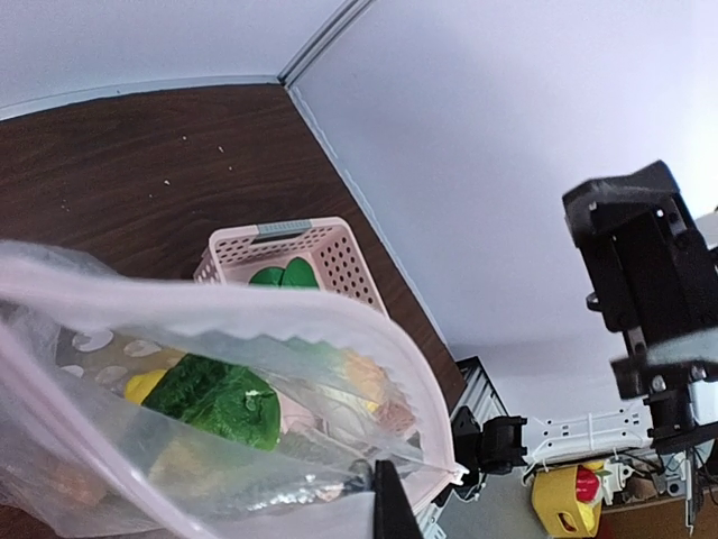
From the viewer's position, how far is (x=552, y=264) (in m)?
0.601

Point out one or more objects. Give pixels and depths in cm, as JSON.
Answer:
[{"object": "basket", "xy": [337, 253], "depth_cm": 51.5}, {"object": "green vegetable", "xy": [212, 404], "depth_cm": 15.4}]

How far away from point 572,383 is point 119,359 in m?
0.751

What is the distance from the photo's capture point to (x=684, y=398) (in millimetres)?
364

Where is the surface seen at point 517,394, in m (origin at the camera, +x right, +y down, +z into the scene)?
(0.318, 0.240, 0.735)

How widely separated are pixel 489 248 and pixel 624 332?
0.496 meters

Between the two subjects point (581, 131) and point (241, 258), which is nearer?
point (241, 258)

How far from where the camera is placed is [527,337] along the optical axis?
67.7 centimetres

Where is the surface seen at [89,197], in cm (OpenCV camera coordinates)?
(-31.8, -9.6, 34.3)

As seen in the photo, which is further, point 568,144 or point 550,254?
point 550,254

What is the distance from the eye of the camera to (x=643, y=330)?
159mm

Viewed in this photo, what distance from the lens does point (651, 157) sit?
448 mm

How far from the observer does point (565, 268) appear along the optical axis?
59.1cm

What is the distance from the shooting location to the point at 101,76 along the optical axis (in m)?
0.378

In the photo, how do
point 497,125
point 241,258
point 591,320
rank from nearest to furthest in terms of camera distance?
point 241,258
point 497,125
point 591,320

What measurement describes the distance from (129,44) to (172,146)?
0.531 feet

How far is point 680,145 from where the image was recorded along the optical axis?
1.357ft

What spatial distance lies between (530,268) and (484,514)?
466 mm
